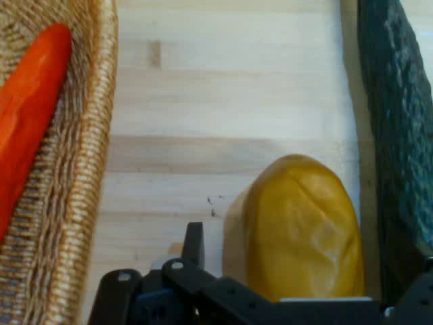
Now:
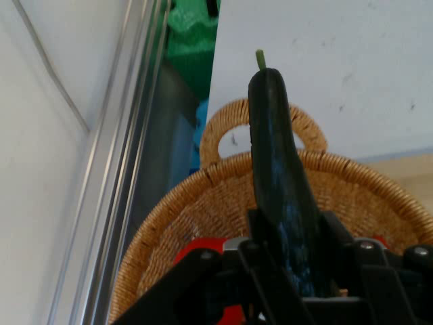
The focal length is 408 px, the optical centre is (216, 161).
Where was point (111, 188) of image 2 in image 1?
out of view
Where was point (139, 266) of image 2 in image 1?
out of view
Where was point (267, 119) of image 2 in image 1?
out of view
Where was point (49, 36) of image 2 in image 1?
out of view
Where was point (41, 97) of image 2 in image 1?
out of view
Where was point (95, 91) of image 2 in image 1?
out of view
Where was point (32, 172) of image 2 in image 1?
out of view
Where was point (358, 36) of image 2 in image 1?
out of view
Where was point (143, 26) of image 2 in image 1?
out of view
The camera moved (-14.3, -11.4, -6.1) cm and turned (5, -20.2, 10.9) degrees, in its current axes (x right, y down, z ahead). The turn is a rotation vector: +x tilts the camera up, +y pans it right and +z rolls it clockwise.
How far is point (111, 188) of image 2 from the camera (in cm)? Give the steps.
Match in image 1: out of view, so can't triangulate
Depth ≈ 53.8 cm
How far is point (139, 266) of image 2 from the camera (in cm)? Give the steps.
Match in image 1: out of view, so can't triangulate
Depth ≈ 36.8 cm
